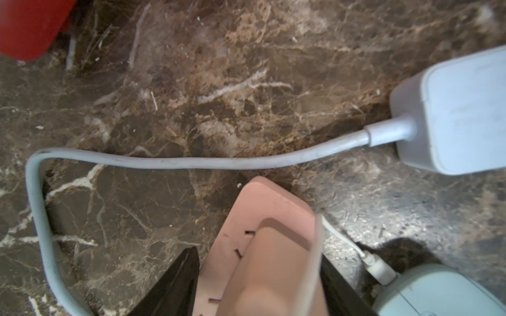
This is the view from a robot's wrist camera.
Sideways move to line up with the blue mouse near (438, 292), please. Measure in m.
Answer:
0.088 right
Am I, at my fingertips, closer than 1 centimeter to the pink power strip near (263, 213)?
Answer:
nope
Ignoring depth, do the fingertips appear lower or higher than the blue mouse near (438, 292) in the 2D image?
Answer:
higher
